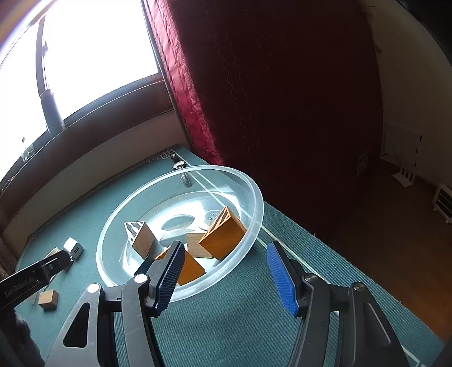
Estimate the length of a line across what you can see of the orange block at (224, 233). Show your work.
True size ≈ 4.4 cm
Endpoints: (209, 252), (237, 217)
Apparent size = √((237 − 209)² + (252 − 217)²) = 45 px
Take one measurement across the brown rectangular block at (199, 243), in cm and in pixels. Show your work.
True size ≈ 2.6 cm
Endpoints: (199, 233), (199, 257)
Apparent size = 257 − 233 = 24 px
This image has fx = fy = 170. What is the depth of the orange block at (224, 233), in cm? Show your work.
Distance from the camera = focal length × true size ÷ apparent size = 170 × 4.4 ÷ 45 = 16.6 cm
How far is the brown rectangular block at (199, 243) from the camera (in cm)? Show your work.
Distance from the camera = focal length × true size ÷ apparent size = 170 × 2.6 ÷ 24 = 18.4 cm
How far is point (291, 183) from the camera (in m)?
0.469
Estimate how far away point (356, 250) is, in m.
0.683
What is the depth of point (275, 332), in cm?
10.4
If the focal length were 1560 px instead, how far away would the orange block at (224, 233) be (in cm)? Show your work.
Distance from the camera = focal length × true size ÷ apparent size = 1560 × 4.4 ÷ 45 = 152.5 cm
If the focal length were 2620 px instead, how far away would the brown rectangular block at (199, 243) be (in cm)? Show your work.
Distance from the camera = focal length × true size ÷ apparent size = 2620 × 2.6 ÷ 24 = 283.8 cm
